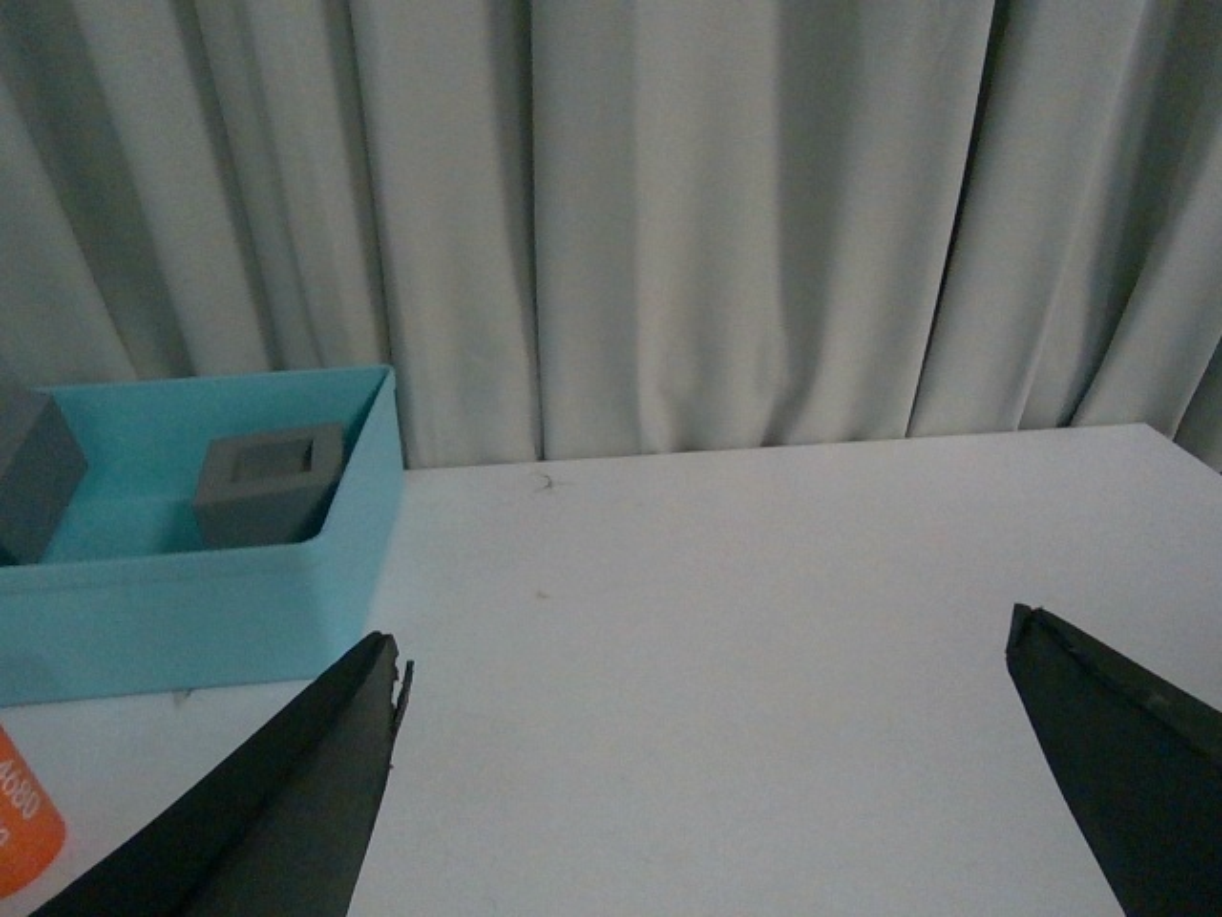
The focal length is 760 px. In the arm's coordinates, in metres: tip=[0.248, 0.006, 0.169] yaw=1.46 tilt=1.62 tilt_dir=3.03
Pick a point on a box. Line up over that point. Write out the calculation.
Box: pixel (128, 610)
Going straight down, the gripper lands: below the image
Gap right in the image ≈ -0.274 m
Gap up in the image ≈ 0.243 m
Image right, in the arm's axes = (cos(yaw), sin(yaw)) = (cos(1.46), sin(1.46)) = (0.111, 0.994)
Image up, in the arm's axes = (-sin(yaw), cos(yaw)) = (-0.994, 0.111)
Move = gap right × image right + gap up × image up = -0.274 × (0.111, 0.994) + 0.243 × (-0.994, 0.111) = (-0.272, -0.245) m
New position = tip + move = (0.248, 0.006) + (-0.272, -0.245) = (-0.024, -0.239) m
Distance to move = √((-0.272)² + (-0.245)²) = 0.366 m
Already lined up (within 0.02 m)? 0.366 ≥ 0.02, so no
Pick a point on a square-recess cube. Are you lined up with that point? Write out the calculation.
Square-recess cube: pixel (270, 482)
Going straight down, the gripper lands: below the image
Gap right in the image ≈ -0.232 m
Gap up in the image ≈ 0.343 m
Image right, in the arm's axes = (cos(yaw), sin(yaw)) = (cos(1.46), sin(1.46)) = (0.111, 0.994)
Image up, in the arm's axes = (-sin(yaw), cos(yaw)) = (-0.994, 0.111)
Move = gap right × image right + gap up × image up = -0.232 × (0.111, 0.994) + 0.343 × (-0.994, 0.111) = (-0.367, -0.193) m
New position = tip + move = (0.248, 0.006) + (-0.367, -0.193) = (-0.119, -0.187) m
Distance to move = √((-0.367)² + (-0.193)²) = 0.415 m
Lined up (within 0.02 m)? 0.415 ≥ 0.02, so no
